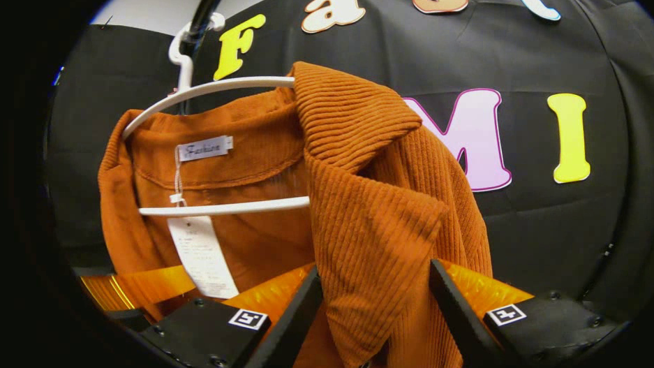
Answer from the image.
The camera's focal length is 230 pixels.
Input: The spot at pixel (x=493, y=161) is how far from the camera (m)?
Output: 0.414 m
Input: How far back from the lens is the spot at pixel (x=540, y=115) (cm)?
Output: 33.7 cm
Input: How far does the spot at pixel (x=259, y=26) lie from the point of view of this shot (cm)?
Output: 65.1 cm
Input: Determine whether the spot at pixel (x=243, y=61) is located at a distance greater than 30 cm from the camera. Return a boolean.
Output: true
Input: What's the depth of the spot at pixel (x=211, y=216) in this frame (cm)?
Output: 15.7 cm
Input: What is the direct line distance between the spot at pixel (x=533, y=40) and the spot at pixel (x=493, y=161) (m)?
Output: 0.469 m
